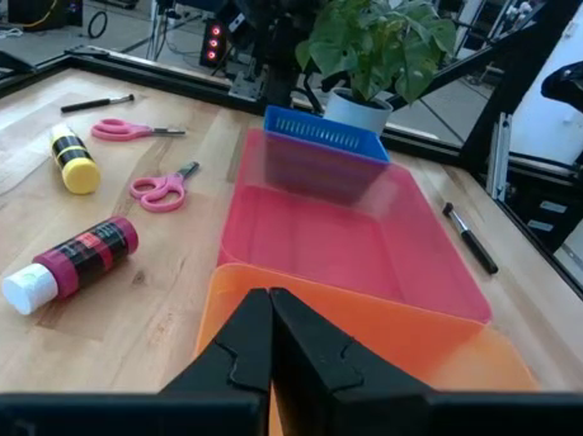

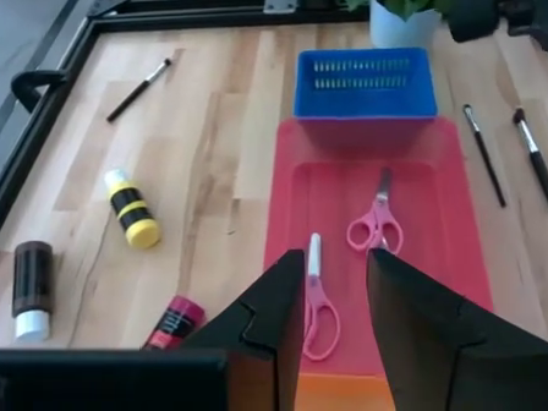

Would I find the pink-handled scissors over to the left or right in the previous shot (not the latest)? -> left
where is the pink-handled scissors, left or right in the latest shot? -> right
